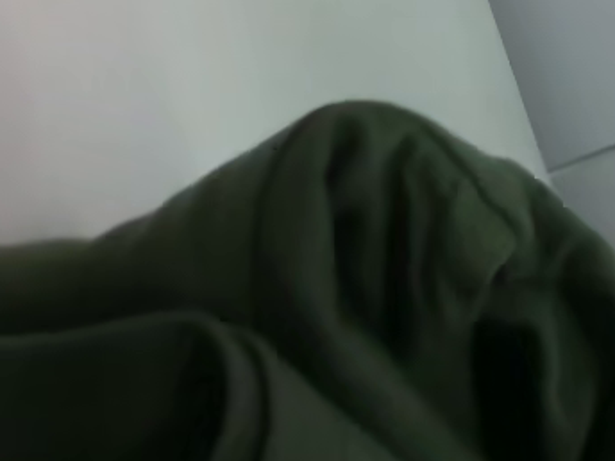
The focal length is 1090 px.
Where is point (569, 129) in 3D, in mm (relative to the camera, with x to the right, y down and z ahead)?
(154, -60, 633)

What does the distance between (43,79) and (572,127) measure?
0.404m

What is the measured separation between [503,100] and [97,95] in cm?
32.0

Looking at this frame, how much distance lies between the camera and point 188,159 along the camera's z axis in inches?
13.31

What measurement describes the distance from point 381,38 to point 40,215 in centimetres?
24.0

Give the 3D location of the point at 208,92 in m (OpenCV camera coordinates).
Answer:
(-0.033, -0.046, 0.359)

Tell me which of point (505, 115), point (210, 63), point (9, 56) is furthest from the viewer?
point (505, 115)

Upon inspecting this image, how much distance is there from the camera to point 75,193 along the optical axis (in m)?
0.293

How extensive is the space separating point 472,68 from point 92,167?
1.002ft

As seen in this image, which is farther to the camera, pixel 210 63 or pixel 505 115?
pixel 505 115

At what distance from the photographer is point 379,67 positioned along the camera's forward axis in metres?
0.472

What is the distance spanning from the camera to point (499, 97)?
0.581 m

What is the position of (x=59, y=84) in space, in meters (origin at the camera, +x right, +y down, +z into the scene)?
(-0.067, -0.040, 0.302)

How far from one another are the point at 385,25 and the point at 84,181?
0.228 meters

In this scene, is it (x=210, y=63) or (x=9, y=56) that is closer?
(x=9, y=56)

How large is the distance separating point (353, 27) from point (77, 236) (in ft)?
0.690

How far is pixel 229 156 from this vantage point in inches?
14.06

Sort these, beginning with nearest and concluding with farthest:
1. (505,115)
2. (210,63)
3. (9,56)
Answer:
1. (9,56)
2. (210,63)
3. (505,115)

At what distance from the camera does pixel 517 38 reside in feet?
2.103

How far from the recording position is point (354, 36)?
462mm

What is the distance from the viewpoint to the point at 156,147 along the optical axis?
0.327 m

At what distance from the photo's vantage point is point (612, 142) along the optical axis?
2.041 feet
